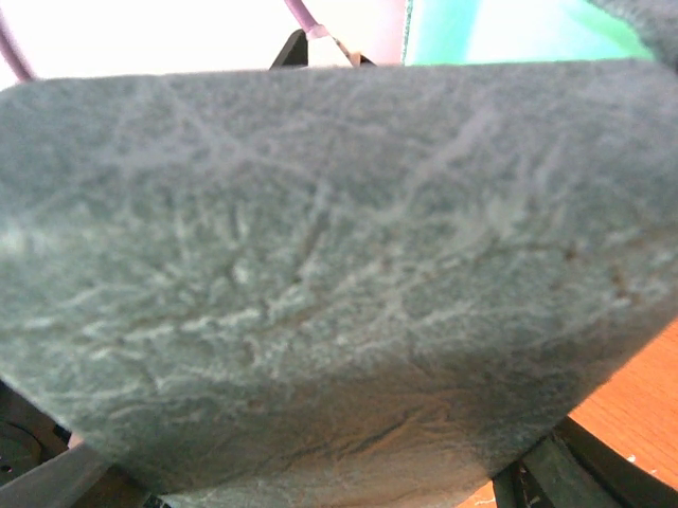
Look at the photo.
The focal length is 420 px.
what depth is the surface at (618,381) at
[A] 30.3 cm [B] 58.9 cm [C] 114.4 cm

A

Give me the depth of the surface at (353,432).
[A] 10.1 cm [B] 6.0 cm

B

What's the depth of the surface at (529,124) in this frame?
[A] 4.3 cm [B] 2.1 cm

A

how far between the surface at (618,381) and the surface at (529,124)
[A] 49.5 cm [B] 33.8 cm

B

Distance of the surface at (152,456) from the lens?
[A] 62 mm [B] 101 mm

A

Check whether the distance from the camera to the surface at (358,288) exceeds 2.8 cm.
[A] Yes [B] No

A

